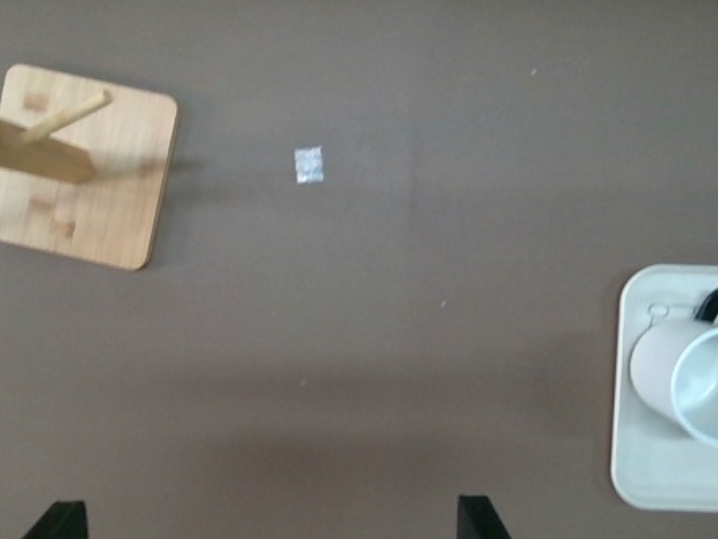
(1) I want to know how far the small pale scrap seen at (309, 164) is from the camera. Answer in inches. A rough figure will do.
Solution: 22 inches
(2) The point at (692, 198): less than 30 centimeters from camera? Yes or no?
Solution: No
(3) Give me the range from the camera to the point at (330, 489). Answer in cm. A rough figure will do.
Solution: 58 centimeters
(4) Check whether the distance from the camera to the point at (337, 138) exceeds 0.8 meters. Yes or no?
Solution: No
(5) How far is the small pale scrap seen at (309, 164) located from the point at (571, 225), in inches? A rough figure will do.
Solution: 9 inches
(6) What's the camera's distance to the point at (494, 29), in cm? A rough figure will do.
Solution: 56 centimeters
